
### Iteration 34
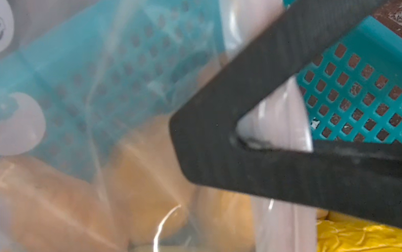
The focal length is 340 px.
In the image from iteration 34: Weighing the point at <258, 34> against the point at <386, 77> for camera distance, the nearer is the point at <258, 34>.

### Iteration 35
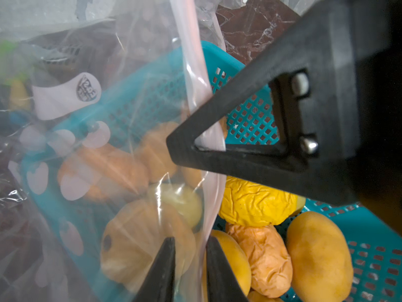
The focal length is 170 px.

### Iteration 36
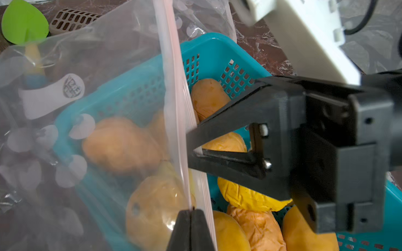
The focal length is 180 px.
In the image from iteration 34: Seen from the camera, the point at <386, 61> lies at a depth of 20.8 cm.

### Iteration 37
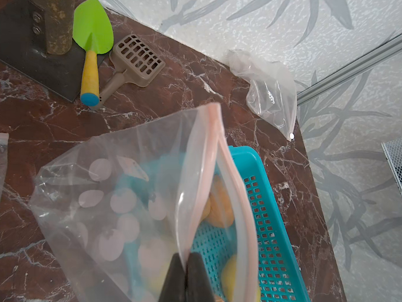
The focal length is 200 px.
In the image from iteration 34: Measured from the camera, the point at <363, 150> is 7.9 cm away.

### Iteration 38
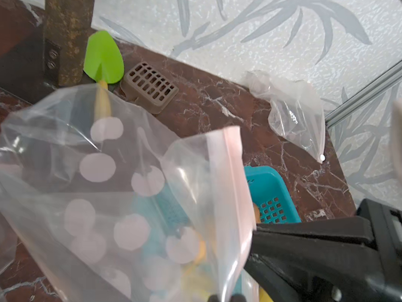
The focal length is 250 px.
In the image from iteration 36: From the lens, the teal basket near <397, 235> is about 22.5 cm away.
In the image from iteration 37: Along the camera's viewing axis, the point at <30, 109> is 25.9 cm out.
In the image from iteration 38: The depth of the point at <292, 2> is 55.0 cm.
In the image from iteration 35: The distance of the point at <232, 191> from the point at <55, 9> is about 51.5 cm.
